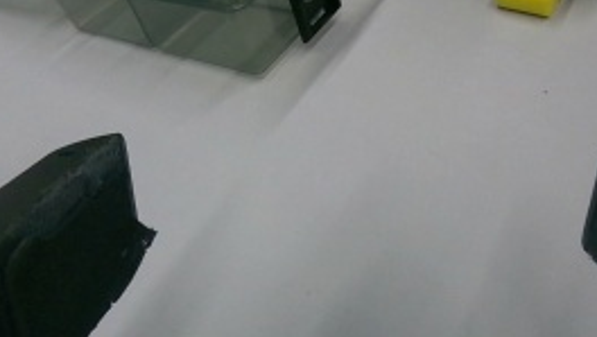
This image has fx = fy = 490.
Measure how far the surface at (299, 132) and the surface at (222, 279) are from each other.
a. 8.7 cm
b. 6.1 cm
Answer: b.
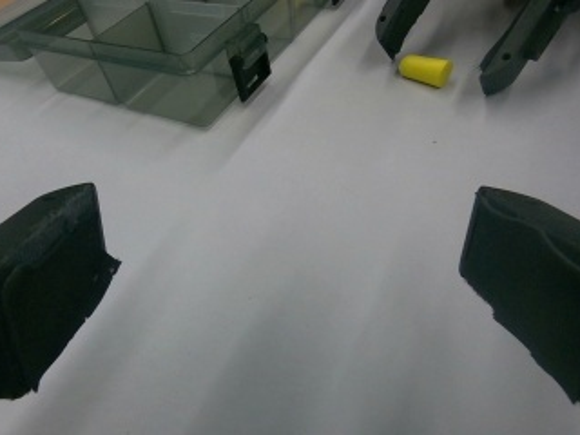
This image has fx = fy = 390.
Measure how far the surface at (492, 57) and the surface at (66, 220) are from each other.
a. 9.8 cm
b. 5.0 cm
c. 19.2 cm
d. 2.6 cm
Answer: c.
